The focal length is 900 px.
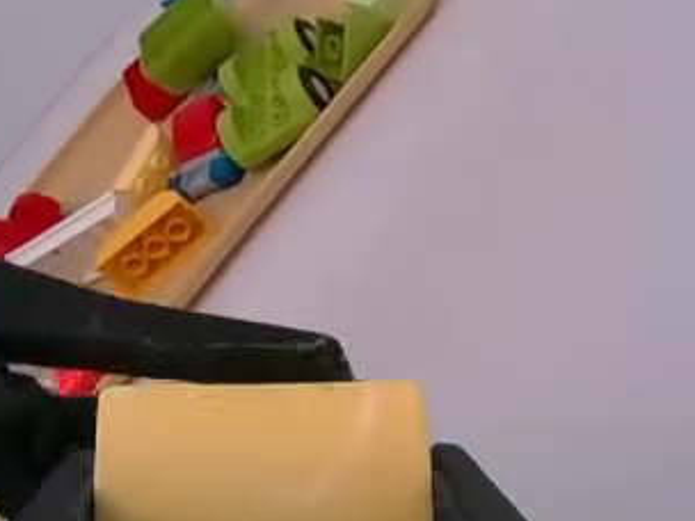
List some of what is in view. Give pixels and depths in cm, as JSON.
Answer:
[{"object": "yellow block", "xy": [261, 515], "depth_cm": 8.3}]

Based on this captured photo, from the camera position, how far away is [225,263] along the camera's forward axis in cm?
46.3

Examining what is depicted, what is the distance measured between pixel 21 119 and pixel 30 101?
0.02 m

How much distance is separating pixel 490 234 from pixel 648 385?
9.6 centimetres

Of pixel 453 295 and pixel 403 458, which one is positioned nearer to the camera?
pixel 403 458

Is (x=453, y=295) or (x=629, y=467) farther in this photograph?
(x=453, y=295)

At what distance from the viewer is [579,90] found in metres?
0.38

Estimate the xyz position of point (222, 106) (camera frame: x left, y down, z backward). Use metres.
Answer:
(0.071, -0.088, -0.501)

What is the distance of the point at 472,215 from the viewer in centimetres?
37.3

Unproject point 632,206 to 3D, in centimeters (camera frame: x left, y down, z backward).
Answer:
(-10.0, -2.0, -32.8)

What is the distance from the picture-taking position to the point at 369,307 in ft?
1.25

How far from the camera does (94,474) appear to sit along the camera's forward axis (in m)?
0.09

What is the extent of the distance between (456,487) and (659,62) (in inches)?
12.17

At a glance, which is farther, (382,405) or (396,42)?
(396,42)

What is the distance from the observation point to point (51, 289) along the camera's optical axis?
0.408ft

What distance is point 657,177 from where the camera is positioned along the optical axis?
0.33m

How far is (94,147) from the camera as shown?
65.1 centimetres

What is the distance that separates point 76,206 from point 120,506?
56.2 cm
